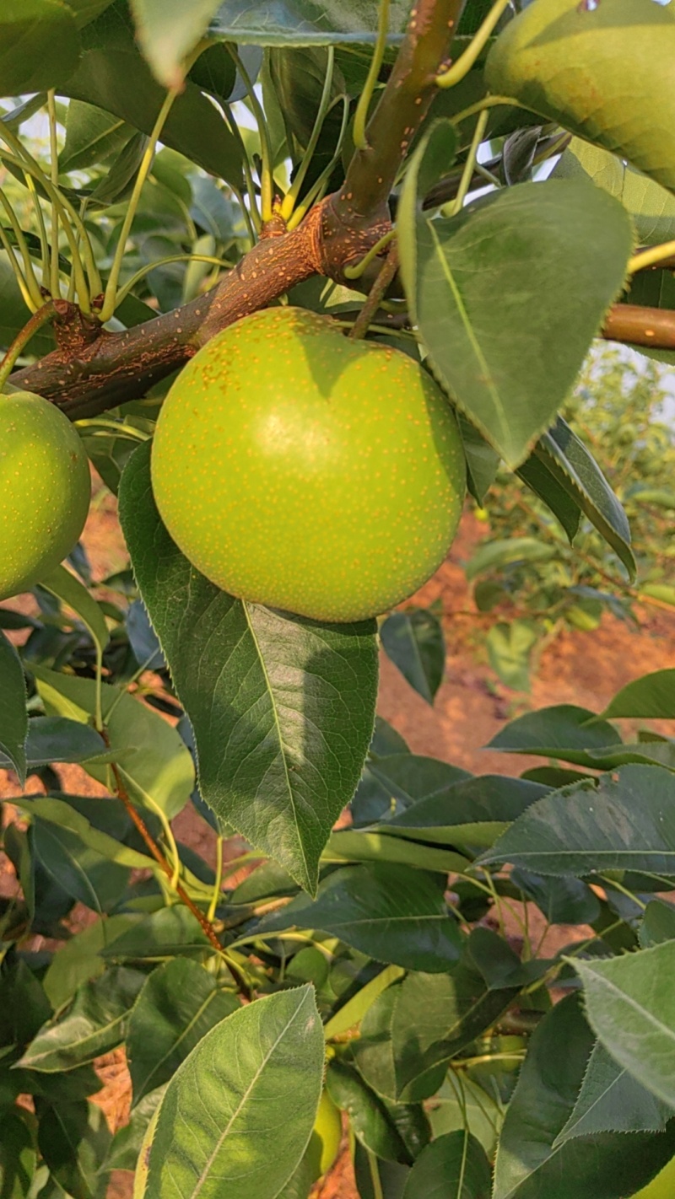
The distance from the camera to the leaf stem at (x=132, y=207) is 28.1 cm.
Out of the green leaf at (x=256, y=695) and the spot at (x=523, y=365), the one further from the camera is the green leaf at (x=256, y=695).
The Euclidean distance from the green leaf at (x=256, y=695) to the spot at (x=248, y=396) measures 9.0 cm.
